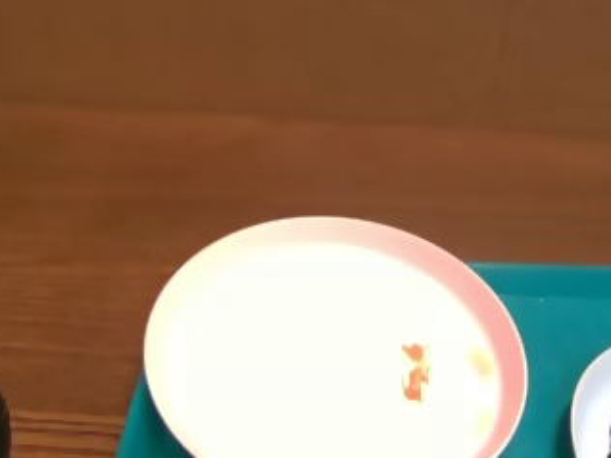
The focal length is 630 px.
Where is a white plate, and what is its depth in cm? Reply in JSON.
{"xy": [298, 314], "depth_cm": 34.8}
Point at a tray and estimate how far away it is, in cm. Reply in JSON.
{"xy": [581, 308], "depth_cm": 38.4}
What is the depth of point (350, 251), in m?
0.38
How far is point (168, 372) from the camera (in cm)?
29.4
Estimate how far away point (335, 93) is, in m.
0.61
